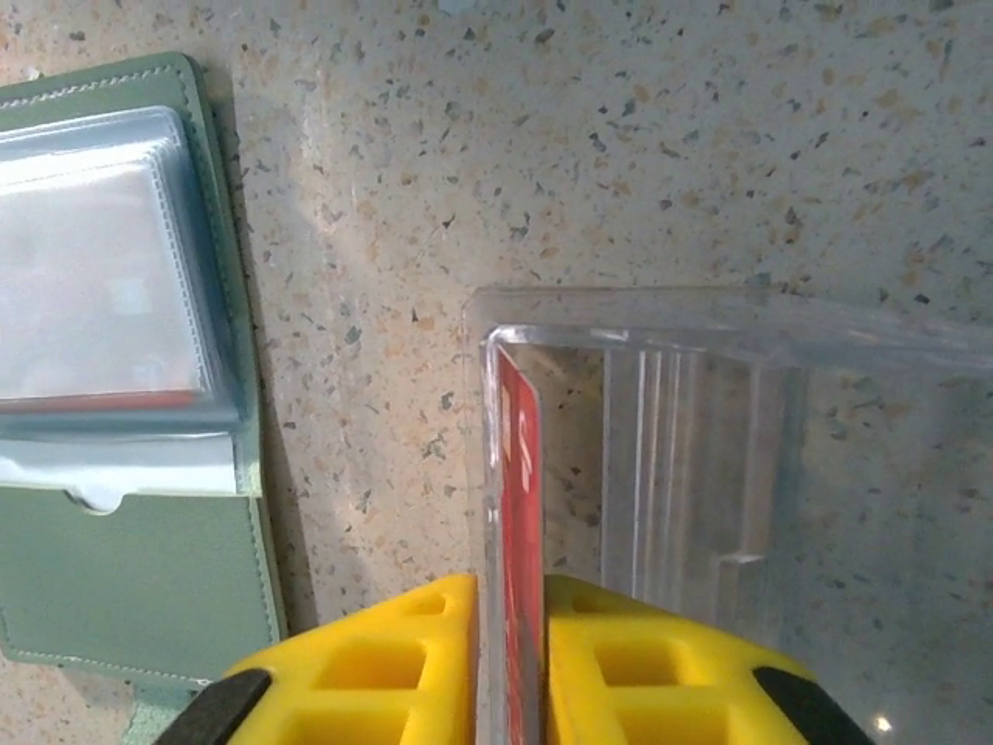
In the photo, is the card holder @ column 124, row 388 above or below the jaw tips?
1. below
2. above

2

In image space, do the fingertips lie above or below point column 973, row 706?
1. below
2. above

2

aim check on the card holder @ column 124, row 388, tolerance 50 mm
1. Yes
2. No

2

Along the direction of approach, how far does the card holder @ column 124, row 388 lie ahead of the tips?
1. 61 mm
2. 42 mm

1

